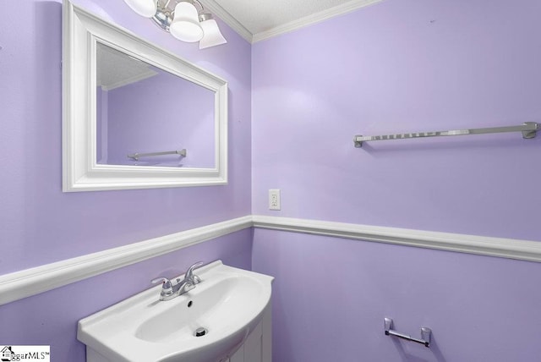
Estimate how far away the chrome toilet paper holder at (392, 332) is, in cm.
100.9
